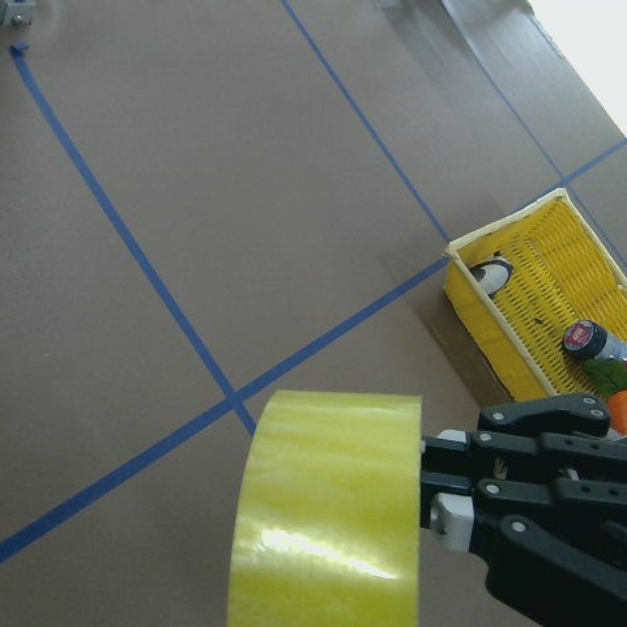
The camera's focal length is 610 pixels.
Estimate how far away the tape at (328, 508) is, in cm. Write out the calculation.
Real size ≈ 5.2 cm
Edge pixels: (238, 508), (418, 511)
Size in the image = sqrt((418 - 238)^2 + (511 - 508)^2) = 180 px
Distance = focal length * real size / size in the image = 610 * 5.2 / 180 = 17.6 cm
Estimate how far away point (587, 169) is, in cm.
106.4
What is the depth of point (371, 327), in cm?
59.7
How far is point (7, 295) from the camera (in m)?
0.419
